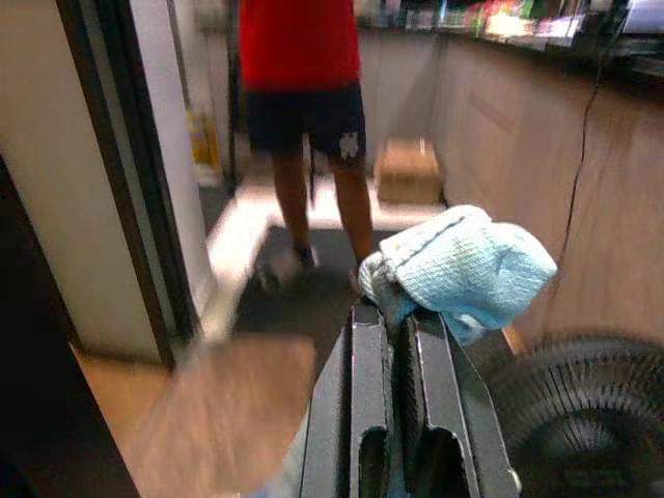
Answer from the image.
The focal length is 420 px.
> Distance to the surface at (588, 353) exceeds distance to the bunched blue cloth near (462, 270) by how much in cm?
Roughly 36.1 cm
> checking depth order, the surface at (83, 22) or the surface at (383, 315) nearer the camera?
The surface at (383, 315)
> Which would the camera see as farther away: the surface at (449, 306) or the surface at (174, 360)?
The surface at (174, 360)
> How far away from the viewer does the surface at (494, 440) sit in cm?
Roughly 6.9 cm
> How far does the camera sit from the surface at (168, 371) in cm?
Roughly 110.8 cm
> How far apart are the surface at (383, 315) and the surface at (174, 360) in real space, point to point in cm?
Roughly 115.5 cm
